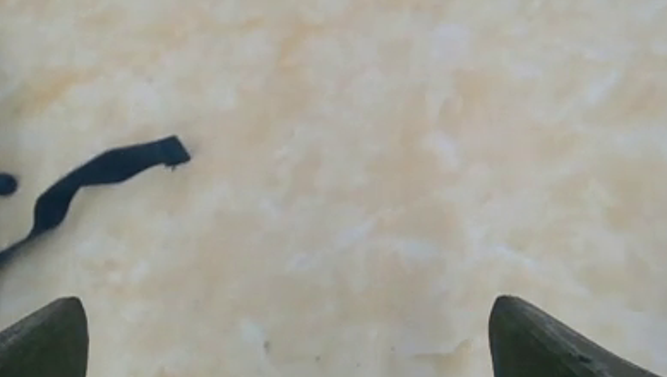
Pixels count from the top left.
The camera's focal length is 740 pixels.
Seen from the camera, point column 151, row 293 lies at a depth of 0.379 m.
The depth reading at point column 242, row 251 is 0.380 m.
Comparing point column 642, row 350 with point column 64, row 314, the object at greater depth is point column 642, row 350.
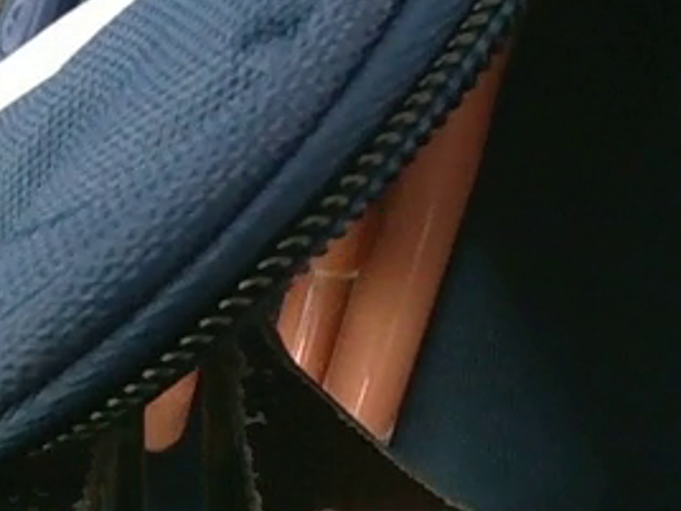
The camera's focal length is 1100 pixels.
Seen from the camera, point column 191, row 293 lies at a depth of 0.082 m.
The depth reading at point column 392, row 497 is 0.081 m.
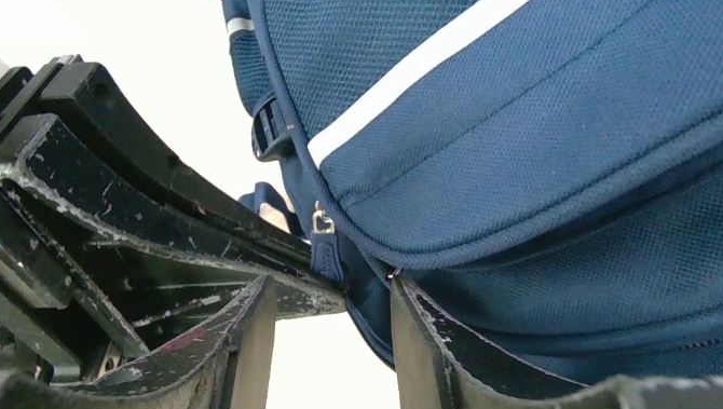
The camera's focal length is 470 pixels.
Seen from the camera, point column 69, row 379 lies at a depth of 0.158 m.
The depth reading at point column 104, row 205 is 0.133 m.
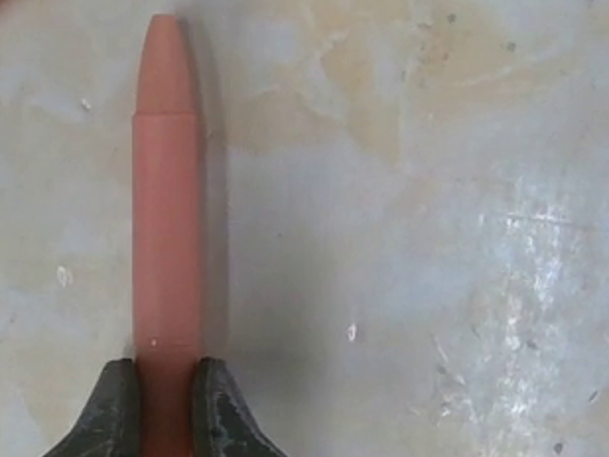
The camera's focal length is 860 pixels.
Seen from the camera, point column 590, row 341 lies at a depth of 0.150 m.
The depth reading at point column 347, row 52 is 0.147 m.
